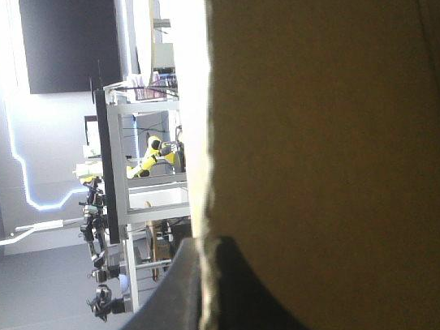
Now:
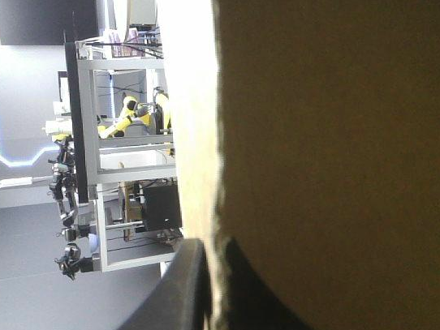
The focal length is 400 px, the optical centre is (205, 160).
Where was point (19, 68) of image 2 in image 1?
[48, 115]
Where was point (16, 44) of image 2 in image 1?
[45, 92]
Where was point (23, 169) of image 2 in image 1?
[54, 213]
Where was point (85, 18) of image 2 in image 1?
[109, 65]
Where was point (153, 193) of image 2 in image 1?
[180, 230]
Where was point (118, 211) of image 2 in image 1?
[146, 250]
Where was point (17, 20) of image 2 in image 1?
[46, 71]
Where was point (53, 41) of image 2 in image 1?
[80, 88]
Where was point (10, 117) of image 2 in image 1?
[40, 162]
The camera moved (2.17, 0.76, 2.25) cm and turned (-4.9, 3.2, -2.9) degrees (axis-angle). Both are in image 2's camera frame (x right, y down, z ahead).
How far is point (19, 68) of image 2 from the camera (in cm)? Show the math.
In image 1: (48, 115)
Lens distortion: small
Without the rotation = (48, 115) rotated by (4.9, -3.2, 2.9) degrees = (23, 70)
Disparity in x = 23 - 19 = 4 px, too small to triangulate
Estimated depth ≈ 499.8 cm
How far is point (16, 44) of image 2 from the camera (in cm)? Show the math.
In image 1: (45, 92)
Lens distortion: small
Without the rotation = (45, 92) rotated by (4.9, -3.2, 2.9) degrees = (20, 45)
Disparity in x = 20 - 16 = 4 px, too small to triangulate
Estimated depth ≈ 487.5 cm
